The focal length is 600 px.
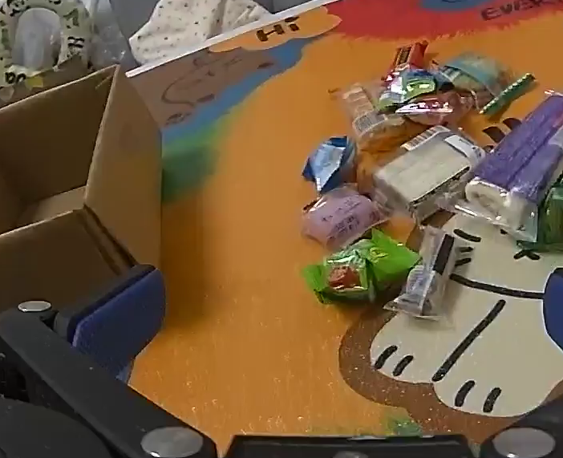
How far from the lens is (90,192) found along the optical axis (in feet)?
1.071

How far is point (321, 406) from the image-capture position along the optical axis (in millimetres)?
298

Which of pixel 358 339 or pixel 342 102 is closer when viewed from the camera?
pixel 358 339

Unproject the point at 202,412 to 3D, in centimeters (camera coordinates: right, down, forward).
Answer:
(-4.4, 10.1, 31.8)

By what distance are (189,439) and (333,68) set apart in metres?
0.538

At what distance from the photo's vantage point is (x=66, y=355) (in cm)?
7.9

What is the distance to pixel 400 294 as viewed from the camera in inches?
13.15

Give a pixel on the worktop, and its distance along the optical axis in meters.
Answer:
(253, 352), 0.340 meters

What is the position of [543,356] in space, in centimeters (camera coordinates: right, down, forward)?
(12.6, 6.7, 27.3)

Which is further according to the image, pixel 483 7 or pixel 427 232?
pixel 483 7

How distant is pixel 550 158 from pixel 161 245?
0.909 ft

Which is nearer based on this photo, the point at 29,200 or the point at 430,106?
the point at 430,106

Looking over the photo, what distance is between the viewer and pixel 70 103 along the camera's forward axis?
477 mm

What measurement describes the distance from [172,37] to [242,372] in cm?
96.5

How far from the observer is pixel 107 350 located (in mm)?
112

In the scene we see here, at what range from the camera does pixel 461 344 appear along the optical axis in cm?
29.7

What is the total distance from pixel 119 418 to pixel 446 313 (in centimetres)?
27.2

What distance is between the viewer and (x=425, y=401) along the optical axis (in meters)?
0.280
